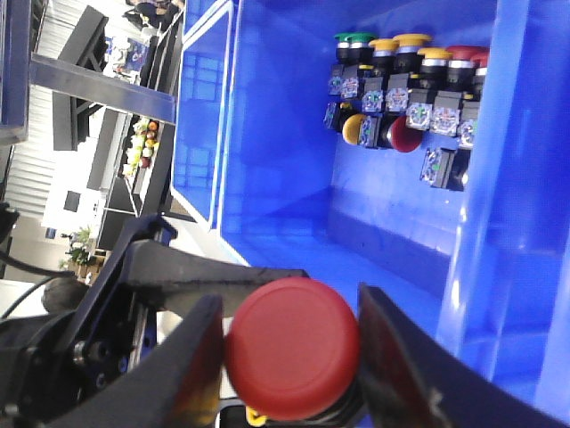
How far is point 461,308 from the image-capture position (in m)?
0.195

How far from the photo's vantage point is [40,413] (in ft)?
0.509

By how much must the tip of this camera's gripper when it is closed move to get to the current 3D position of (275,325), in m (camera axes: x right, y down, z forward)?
(-0.005, -0.003, -0.012)

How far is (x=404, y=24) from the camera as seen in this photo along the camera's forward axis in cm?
48.8

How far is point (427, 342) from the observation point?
0.085m

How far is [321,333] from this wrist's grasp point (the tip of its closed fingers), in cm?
1.6

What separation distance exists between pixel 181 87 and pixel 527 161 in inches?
35.26

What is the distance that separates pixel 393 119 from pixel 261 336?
1.367ft

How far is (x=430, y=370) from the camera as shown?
0.247ft

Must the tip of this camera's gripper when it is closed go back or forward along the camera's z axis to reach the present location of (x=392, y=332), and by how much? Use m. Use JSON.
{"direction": "back", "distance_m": 0.028}

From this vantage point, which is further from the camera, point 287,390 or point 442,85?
point 442,85

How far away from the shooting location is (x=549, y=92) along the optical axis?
188 mm

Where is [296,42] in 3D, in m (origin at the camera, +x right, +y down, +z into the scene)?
(0.018, -0.213, 0.582)

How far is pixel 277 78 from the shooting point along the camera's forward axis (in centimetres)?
58.2

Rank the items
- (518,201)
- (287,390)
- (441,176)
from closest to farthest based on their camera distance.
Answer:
(287,390)
(518,201)
(441,176)

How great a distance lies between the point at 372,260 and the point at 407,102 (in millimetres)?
189

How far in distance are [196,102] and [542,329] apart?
88.7 centimetres

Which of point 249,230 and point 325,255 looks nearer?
point 325,255

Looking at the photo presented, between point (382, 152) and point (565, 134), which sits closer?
point (565, 134)

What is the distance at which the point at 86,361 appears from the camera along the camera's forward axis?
173mm

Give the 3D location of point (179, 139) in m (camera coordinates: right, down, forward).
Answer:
(-0.236, -0.147, 1.006)

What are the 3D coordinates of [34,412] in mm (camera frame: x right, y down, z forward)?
(-86, 72, 153)

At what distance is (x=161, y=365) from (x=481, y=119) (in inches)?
6.75

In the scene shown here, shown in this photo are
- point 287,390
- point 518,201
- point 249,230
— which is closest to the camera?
point 287,390

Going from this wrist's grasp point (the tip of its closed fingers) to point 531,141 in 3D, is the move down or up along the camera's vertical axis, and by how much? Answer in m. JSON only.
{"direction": "up", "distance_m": 0.059}

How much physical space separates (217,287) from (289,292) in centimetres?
8.1

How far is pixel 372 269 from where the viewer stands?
50.1 cm
